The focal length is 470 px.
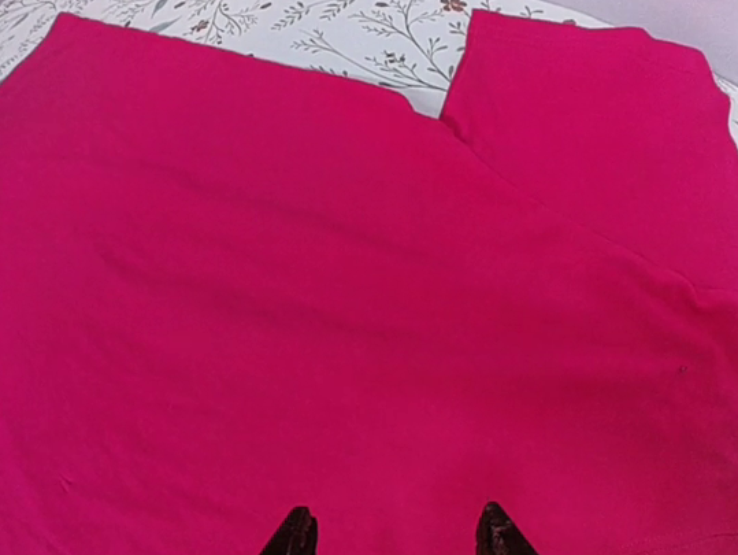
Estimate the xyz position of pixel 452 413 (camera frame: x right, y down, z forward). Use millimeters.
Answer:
(35, 57, 188)

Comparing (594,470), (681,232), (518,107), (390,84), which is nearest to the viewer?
(594,470)

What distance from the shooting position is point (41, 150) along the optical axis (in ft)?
0.935

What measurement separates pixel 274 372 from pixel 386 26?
0.736 ft

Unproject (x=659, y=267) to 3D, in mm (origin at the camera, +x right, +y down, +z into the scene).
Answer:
(139, -5, 195)

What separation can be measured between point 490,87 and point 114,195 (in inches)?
9.14

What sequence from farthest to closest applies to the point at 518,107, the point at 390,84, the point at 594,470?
the point at 390,84 > the point at 518,107 > the point at 594,470

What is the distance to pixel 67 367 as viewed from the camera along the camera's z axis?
22.0 cm

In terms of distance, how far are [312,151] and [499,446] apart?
6.81 inches

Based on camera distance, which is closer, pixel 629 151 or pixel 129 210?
pixel 629 151

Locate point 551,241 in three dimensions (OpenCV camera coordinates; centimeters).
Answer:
(8.5, -1.7, 20.7)

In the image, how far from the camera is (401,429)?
0.189 m

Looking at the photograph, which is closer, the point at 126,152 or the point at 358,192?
the point at 358,192

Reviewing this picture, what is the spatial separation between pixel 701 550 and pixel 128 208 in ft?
1.140

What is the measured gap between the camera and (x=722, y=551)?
0.468 feet

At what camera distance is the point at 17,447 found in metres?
0.208

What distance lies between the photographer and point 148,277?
0.759 ft

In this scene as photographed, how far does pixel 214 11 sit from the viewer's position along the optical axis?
1.014 feet

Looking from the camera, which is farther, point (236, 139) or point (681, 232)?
point (236, 139)

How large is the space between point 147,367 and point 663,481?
9.80 inches

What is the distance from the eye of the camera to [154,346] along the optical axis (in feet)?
0.713

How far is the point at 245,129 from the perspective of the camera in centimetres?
25.7

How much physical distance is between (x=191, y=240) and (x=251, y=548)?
156 mm
